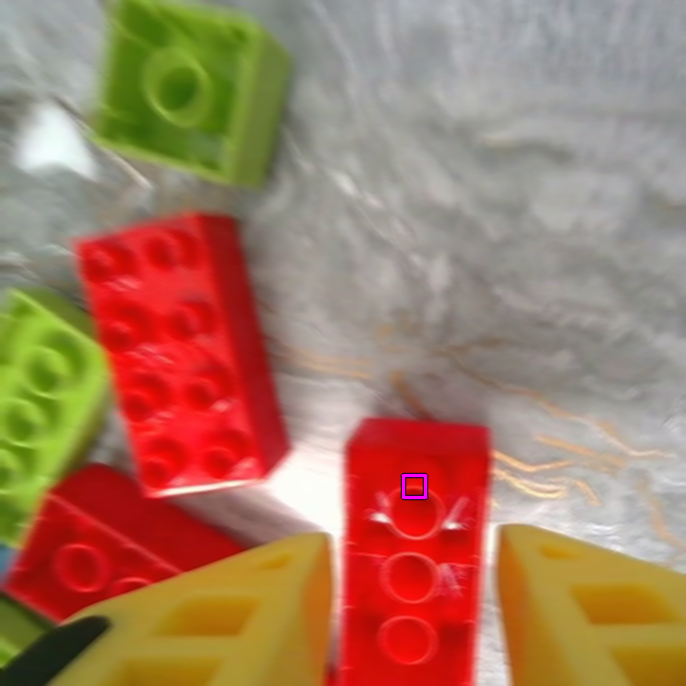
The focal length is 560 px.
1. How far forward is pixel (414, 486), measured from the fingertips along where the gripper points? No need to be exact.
2 cm.
